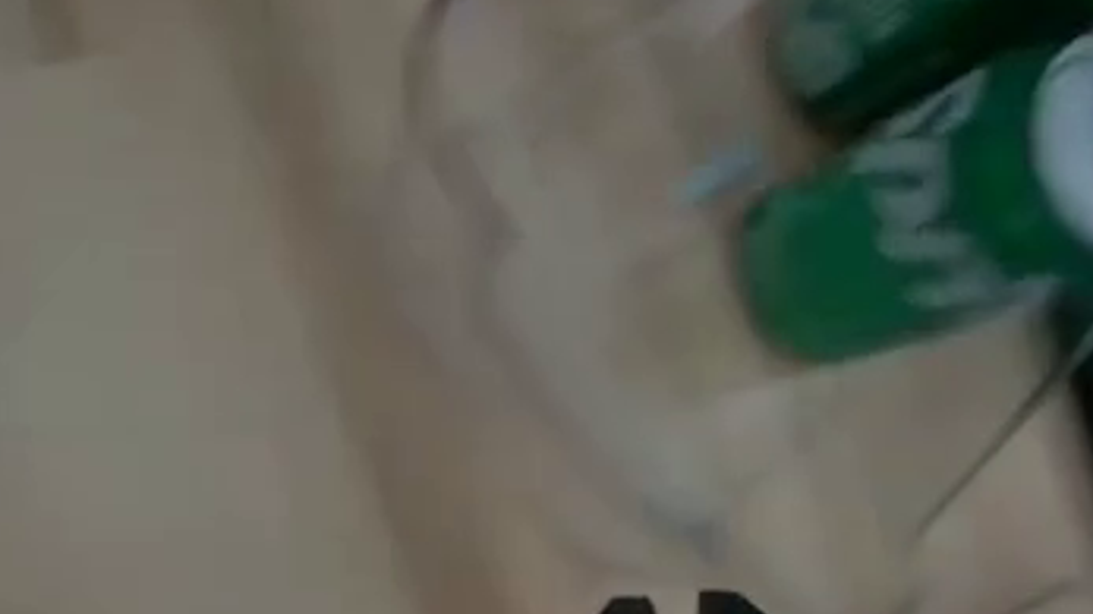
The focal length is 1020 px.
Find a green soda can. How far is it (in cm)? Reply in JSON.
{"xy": [1028, 184], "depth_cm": 23.4}
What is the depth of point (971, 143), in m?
0.24
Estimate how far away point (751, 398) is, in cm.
34.5
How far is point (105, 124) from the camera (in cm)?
27.3
